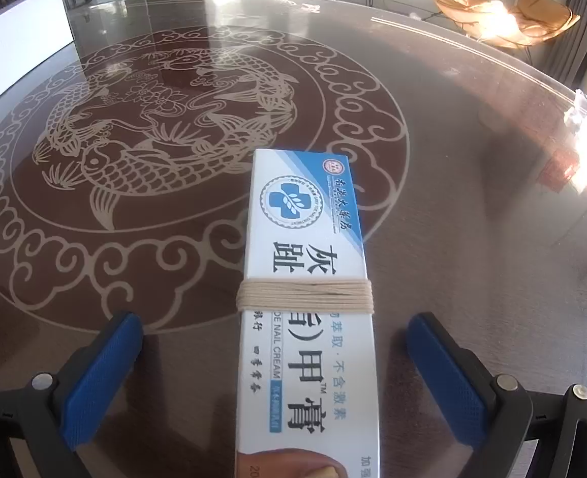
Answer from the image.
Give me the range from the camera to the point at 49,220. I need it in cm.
About 12.7 cm from the camera.

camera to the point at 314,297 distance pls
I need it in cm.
About 9.1 cm from the camera.

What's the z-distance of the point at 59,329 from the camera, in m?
Somewhere near 0.099 m.

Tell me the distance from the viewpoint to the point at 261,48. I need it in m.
Roughly 0.238 m from the viewpoint.

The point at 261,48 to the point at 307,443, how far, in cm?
Straight line: 28.1 cm.

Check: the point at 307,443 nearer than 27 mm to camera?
No

